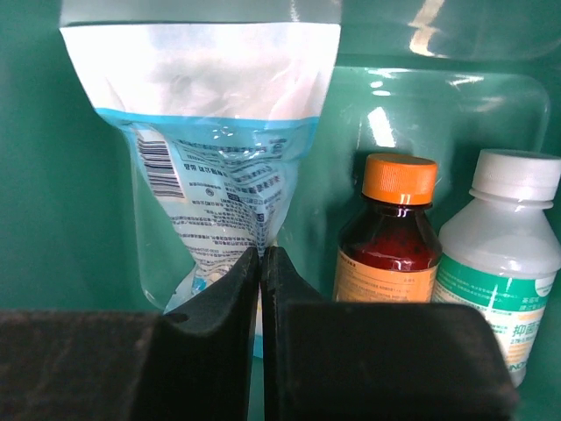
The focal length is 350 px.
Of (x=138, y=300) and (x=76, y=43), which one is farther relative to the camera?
(x=138, y=300)

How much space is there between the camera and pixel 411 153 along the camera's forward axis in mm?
162

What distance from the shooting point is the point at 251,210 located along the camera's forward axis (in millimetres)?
130

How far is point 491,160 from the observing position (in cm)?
13.3

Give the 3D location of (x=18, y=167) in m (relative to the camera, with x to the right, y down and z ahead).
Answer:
(-0.090, -0.016, 0.117)

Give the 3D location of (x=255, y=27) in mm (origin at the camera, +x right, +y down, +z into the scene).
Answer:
(-8, -61, 113)

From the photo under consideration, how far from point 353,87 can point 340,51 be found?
0.057 feet

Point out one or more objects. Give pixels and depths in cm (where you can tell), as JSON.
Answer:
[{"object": "white-capped bottle", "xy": [500, 273], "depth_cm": 13.1}, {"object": "amber bottle", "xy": [390, 246], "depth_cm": 13.7}, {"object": "clear printed pouch", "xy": [220, 149]}]

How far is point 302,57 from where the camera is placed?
117mm

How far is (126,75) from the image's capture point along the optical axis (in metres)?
0.117

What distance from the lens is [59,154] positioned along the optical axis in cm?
13.4

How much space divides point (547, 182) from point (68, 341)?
0.506 ft

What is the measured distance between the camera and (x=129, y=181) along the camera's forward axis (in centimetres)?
18.3

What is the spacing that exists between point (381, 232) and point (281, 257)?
4.3cm

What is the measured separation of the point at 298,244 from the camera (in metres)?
0.185

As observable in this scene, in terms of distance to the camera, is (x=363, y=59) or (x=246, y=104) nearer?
(x=246, y=104)

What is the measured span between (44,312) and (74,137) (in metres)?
0.131

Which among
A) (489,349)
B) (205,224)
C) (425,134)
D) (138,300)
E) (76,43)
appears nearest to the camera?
(489,349)
